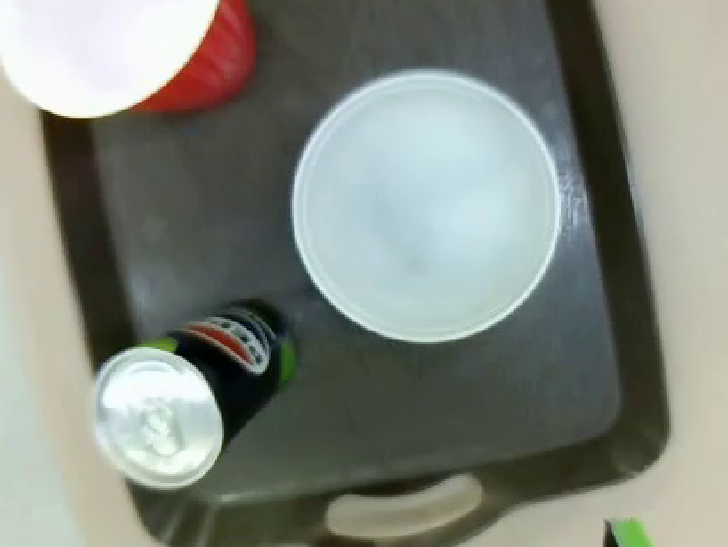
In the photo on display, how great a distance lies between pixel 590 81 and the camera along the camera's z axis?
29.5cm

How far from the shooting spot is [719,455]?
0.33 meters

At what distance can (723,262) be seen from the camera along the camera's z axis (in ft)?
1.04

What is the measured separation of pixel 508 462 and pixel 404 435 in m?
0.06

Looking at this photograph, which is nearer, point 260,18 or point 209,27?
point 209,27

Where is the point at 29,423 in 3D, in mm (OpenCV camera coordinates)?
(-196, 84, 335)

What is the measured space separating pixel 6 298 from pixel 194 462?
0.615ft

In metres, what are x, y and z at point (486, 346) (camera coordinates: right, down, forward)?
(0.061, 0.036, 0.316)

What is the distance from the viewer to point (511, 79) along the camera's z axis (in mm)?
300

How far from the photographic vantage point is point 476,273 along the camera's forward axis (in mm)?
282

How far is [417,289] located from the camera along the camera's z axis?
28.5 centimetres

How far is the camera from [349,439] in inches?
12.92

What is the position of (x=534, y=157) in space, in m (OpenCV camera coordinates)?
(0.071, -0.049, 0.262)

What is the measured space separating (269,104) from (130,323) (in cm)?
13.4

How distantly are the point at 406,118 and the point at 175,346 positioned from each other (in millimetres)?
134

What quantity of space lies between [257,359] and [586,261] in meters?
0.17

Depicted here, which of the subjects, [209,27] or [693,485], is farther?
[693,485]

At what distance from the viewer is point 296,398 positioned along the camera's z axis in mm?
327

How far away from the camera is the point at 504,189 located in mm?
273

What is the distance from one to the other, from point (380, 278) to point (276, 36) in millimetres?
132

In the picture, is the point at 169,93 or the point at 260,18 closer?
the point at 169,93
